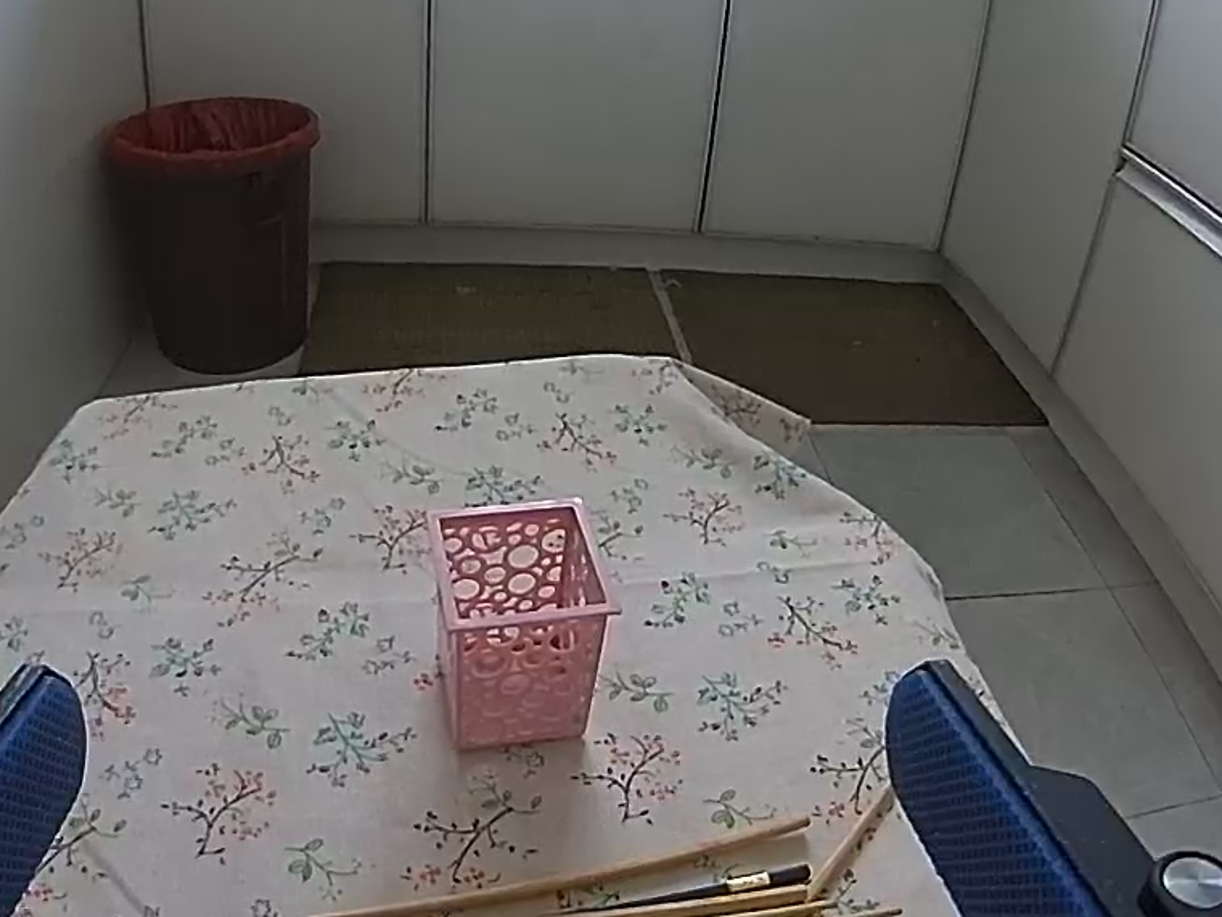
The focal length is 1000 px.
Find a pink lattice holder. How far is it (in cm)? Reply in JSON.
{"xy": [531, 668], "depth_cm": 44.6}
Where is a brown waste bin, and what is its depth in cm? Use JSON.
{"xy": [209, 174], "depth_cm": 106.7}
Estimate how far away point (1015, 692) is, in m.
0.827
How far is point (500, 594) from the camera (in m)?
0.504
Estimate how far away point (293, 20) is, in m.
1.251
